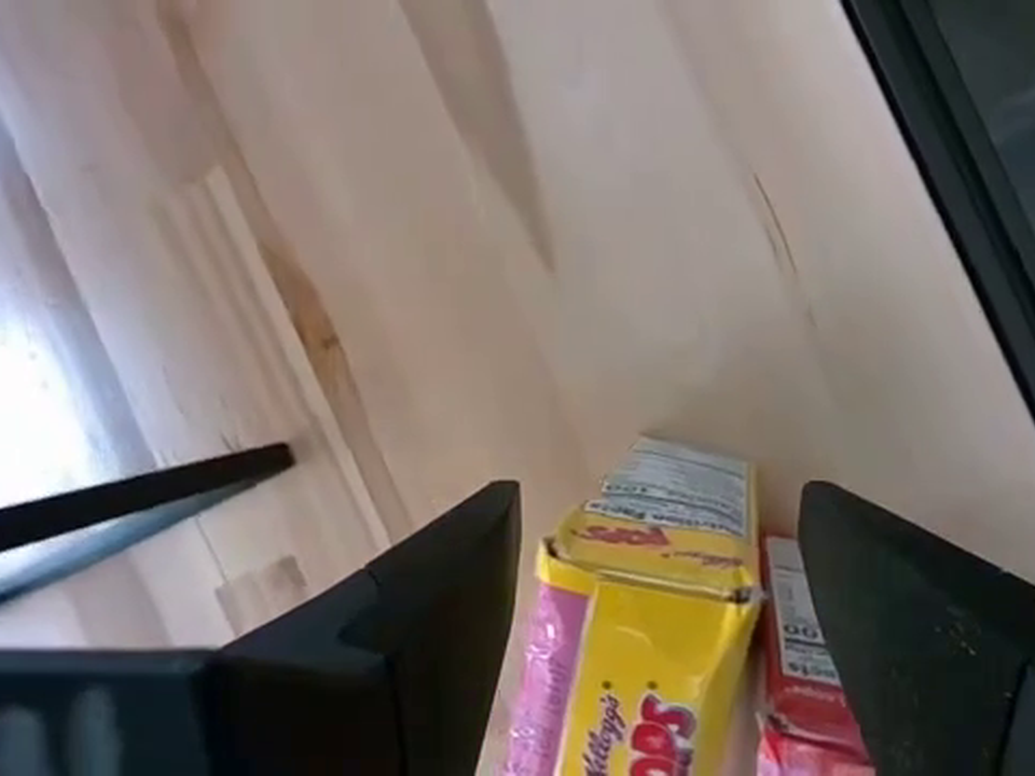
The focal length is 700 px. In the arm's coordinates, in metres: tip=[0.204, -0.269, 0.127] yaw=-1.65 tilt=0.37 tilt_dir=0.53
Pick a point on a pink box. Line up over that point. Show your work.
Pink box: at (522, 695)
Where the gripper would land: (722, 428)
Offset right in the picture ~ -0.036 m
Offset up in the picture ~ -0.048 m
Picture right, in the arm's axes = (cos(yaw), sin(yaw)) = (cos(-1.65), sin(-1.65)) = (-0.079, -0.997)
Picture up, in the arm's axes = (-sin(yaw), cos(yaw)) = (0.997, -0.079)
Move = offset right * picture right + offset up * picture up = -0.036 * (-0.079, -0.997) + (-0.048) * (0.997, -0.079) = (-0.045, 0.040) m
New position = tip + move = (0.204, -0.269) + (-0.045, 0.040) = (0.159, -0.229) m
Distance to move = sqrt((-0.045)**2 + 0.040**2) = 0.060 m
Lined up before moving (within 0.02 m)? 0.060 >= 0.02, so no
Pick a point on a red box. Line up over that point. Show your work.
Red box: at (792, 669)
Where the gripper would land: (722, 428)
Offset right in the picture ~ 0.021 m
Offset up in the picture ~ -0.045 m
Picture right, in the arm's axes = (cos(yaw), sin(yaw)) = (cos(-1.65), sin(-1.65)) = (-0.079, -0.997)
Picture up, in the arm's axes = (-sin(yaw), cos(yaw)) = (0.997, -0.079)
Move = offset right * picture right + offset up * picture up = 0.021 * (-0.079, -0.997) + (-0.045) * (0.997, -0.079) = (-0.047, -0.017) m
New position = tip + move = (0.204, -0.269) + (-0.047, -0.017) = (0.157, -0.286) m
Distance to move = sqrt((-0.047)**2 + (-0.017)**2) = 0.050 m
Lined up before moving (within 0.02 m)? 0.050 >= 0.02, so no
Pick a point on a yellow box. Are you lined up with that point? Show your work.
Yellow box: at (656, 626)
Where the gripper would land: (722, 428)
Offset right in the picture ~ -0.007 m
Offset up in the picture ~ -0.029 m
Picture right, in the arm's axes = (cos(yaw), sin(yaw)) = (cos(-1.65), sin(-1.65)) = (-0.079, -0.997)
Picture up, in the arm's axes = (-sin(yaw), cos(yaw)) = (0.997, -0.079)
Move = offset right * picture right + offset up * picture up = -0.007 * (-0.079, -0.997) + (-0.029) * (0.997, -0.079) = (-0.028, 0.009) m
New position = tip + move = (0.204, -0.269) + (-0.028, 0.009) = (0.176, -0.260) m
Distance to move = sqrt((-0.028)**2 + 0.009**2) = 0.029 m
Lined up (within 0.02 m)? 0.029 >= 0.02, so no
